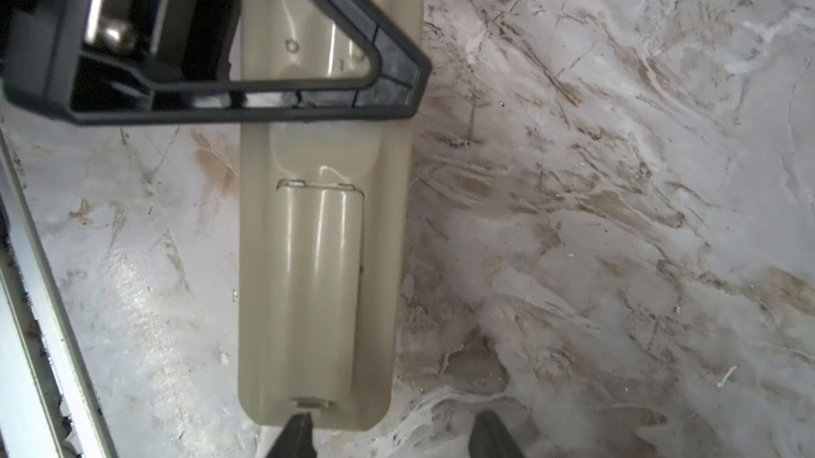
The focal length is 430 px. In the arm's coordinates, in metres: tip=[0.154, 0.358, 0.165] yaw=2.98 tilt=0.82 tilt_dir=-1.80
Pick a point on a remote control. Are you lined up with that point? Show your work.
Remote control: pixel (322, 237)
Going straight down, the gripper lands at: (379, 413)
Error right in the picture ≈ -0.018 m
Error up in the picture ≈ 0.044 m
Picture right, in the arm's axes = (cos(yaw), sin(yaw)) = (cos(2.98), sin(2.98)) = (-0.987, 0.161)
Picture up, in the arm's axes = (-sin(yaw), cos(yaw)) = (-0.161, -0.987)
Move = error right × picture right + error up × picture up = -0.018 × (-0.987, 0.161) + 0.044 × (-0.161, -0.987) = (0.011, -0.046) m
New position = tip + move = (0.154, 0.358) + (0.011, -0.046) = (0.165, 0.312) m
Length of the move = √(0.011² + (-0.046)²) = 0.047 m
Lined up (within 0.02 m)? 0.047 ≥ 0.02, so no
